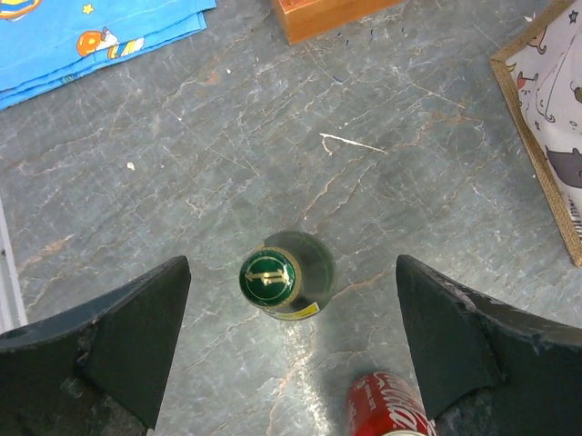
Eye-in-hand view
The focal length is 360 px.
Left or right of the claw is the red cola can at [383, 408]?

Right.

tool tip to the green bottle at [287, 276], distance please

Around 0.8 centimeters.

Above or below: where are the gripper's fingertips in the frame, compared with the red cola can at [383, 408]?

Above.

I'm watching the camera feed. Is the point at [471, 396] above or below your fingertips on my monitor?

Below.

